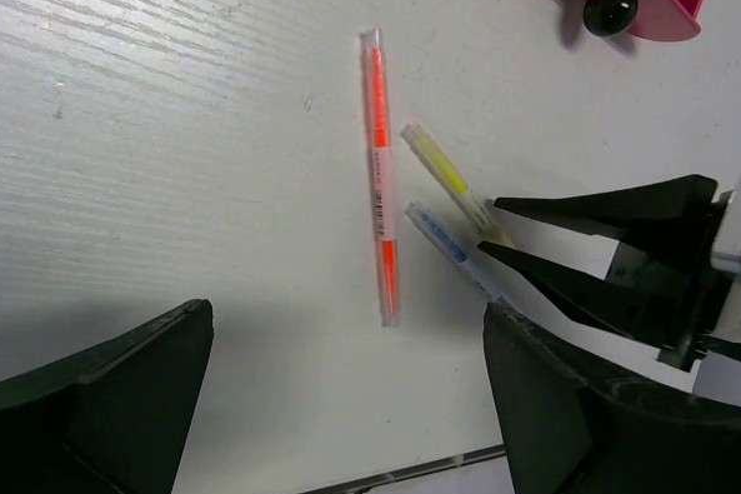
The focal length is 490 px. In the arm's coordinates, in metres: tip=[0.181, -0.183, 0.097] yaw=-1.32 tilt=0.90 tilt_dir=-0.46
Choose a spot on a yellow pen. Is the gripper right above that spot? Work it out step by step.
Yellow pen: pixel (426, 149)
Going straight down, the gripper lands at: (228, 259)
Gap right in the image: about 0.113 m
Gap up in the image: about 0.044 m
Image right, in the arm's axes = (cos(yaw), sin(yaw)) = (cos(-1.32), sin(-1.32)) = (0.248, -0.969)
Image up, in the arm's axes = (-sin(yaw), cos(yaw)) = (0.969, 0.248)
Move = gap right * image right + gap up * image up = 0.113 * (0.248, -0.969) + 0.044 * (0.969, 0.248) = (0.071, -0.099) m
Goal = tip + move = (0.181, -0.183) + (0.071, -0.099) = (0.252, -0.282) m
Distance to move = sqrt(0.071^2 + (-0.099)^2) = 0.122 m
Lined up (within 0.02 m)? 0.122 >= 0.02, so no
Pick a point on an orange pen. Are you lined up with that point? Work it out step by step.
Orange pen: pixel (385, 203)
Going straight down, the gripper lands at: (228, 259)
Gap right in the image: about 0.084 m
Gap up in the image: about 0.018 m
Image right, in the arm's axes = (cos(yaw), sin(yaw)) = (cos(-1.32), sin(-1.32)) = (0.248, -0.969)
Image up, in the arm's axes = (-sin(yaw), cos(yaw)) = (0.969, 0.248)
Move = gap right * image right + gap up * image up = 0.084 * (0.248, -0.969) + 0.018 * (0.969, 0.248) = (0.038, -0.077) m
Goal = tip + move = (0.181, -0.183) + (0.038, -0.077) = (0.219, -0.260) m
Distance to move = sqrt(0.038^2 + (-0.077)^2) = 0.086 m
Lined up (within 0.02 m)? 0.086 >= 0.02, so no
